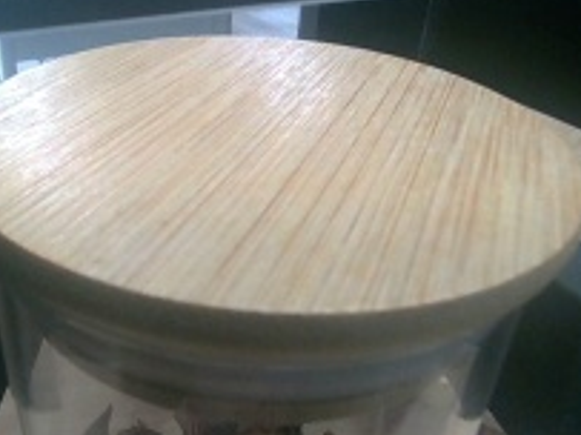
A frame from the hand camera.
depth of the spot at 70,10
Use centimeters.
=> around 15.0cm
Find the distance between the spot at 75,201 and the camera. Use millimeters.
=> around 58mm
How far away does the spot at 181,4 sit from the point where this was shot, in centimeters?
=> around 16.6cm
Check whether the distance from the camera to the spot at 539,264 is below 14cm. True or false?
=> true
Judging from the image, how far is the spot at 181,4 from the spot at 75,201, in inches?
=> around 4.8in
